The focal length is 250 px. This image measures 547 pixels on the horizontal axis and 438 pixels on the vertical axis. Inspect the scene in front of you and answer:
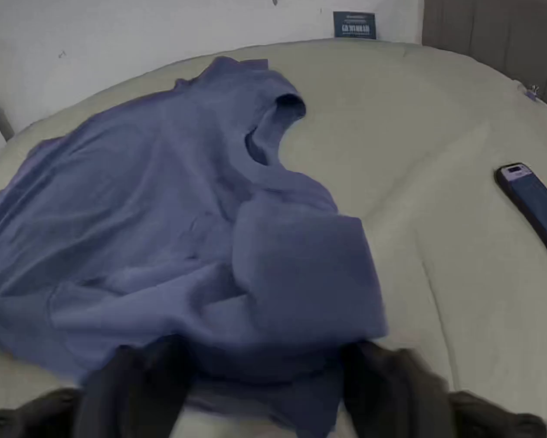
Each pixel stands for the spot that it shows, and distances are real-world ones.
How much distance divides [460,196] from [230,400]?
0.225 m

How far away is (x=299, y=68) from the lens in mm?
433

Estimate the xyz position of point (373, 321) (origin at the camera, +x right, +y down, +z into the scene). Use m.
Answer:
(0.046, 0.046, 0.101)

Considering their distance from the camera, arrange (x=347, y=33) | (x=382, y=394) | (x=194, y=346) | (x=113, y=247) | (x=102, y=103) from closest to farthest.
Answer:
(x=382, y=394), (x=194, y=346), (x=113, y=247), (x=102, y=103), (x=347, y=33)

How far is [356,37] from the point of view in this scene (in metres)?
0.801

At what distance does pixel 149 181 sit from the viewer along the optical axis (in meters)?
0.228

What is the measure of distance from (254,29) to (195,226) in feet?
3.132

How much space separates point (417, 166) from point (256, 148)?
0.152 meters

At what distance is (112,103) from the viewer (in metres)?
0.522

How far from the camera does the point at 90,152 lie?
0.973ft

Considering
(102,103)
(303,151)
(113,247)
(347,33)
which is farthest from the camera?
(347,33)

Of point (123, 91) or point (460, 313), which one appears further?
point (123, 91)

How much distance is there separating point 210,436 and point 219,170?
8.03 inches

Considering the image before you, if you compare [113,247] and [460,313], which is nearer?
[460,313]

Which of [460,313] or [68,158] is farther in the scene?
[68,158]

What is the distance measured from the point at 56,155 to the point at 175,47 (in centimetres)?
74.3

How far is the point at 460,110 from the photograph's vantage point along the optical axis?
26.4 cm

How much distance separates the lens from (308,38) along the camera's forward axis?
2.672ft

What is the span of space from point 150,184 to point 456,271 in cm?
27.0

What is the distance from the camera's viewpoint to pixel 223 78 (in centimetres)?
37.8

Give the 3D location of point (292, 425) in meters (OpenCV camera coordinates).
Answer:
(0.010, 0.099, 0.092)

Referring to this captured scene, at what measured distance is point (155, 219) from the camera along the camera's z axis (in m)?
0.198

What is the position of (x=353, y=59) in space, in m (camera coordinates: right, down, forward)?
(0.180, -0.360, 0.464)
